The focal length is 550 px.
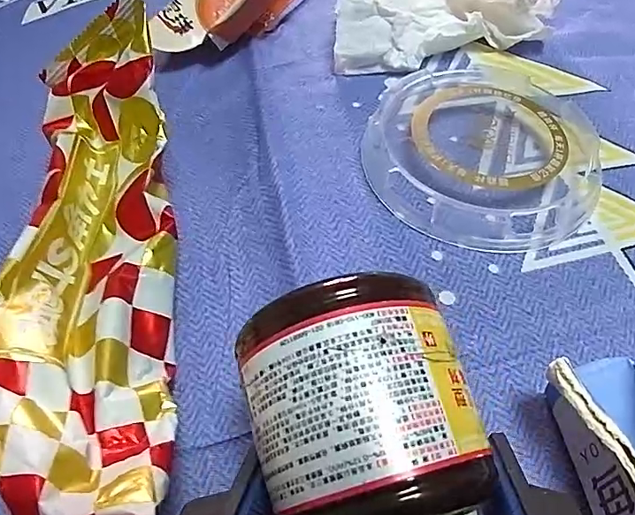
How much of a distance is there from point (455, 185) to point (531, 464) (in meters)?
0.097

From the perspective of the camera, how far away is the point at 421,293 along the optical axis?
0.332 feet

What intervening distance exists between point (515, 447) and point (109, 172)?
15.1cm

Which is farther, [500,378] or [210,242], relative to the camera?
[210,242]

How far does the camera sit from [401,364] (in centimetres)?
9.0

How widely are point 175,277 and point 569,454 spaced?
125 mm

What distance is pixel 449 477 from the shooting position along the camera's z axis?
8.1 cm

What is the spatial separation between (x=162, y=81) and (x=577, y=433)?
21.7 cm

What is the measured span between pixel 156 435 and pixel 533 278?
4.58 inches

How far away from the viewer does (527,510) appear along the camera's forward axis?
7.9 centimetres

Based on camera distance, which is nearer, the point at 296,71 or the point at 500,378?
the point at 500,378

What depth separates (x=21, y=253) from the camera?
149mm

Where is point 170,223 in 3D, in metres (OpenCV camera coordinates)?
(-0.046, -0.011, 0.164)

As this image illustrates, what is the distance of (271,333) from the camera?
0.097m

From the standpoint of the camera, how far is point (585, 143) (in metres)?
0.191

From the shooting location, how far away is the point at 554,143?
0.627 ft

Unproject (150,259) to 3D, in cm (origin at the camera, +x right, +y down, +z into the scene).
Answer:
(-4.9, 0.0, 15.5)

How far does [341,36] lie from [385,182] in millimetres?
80

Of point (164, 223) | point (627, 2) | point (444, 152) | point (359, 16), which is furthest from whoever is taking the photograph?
point (627, 2)

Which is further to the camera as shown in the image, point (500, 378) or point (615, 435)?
point (500, 378)

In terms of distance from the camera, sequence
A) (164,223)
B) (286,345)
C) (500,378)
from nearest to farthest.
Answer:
(286,345) → (500,378) → (164,223)

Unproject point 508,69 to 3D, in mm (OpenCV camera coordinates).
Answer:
(82, -85, 221)

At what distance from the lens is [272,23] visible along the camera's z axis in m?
0.247
